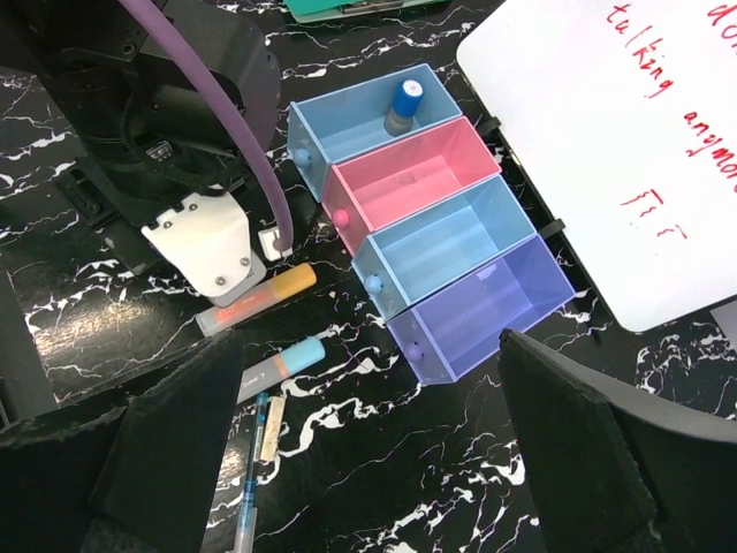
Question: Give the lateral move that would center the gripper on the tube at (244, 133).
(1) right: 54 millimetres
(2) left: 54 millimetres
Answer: 2

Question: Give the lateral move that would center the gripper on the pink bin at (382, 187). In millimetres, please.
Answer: Right: 14 millimetres.

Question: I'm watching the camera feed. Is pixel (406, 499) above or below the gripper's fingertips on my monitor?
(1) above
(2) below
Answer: 2

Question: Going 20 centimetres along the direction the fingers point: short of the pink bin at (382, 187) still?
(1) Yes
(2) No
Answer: 1

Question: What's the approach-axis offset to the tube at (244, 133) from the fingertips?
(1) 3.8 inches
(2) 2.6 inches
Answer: 1

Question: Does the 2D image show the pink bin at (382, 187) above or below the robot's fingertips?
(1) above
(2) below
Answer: 1

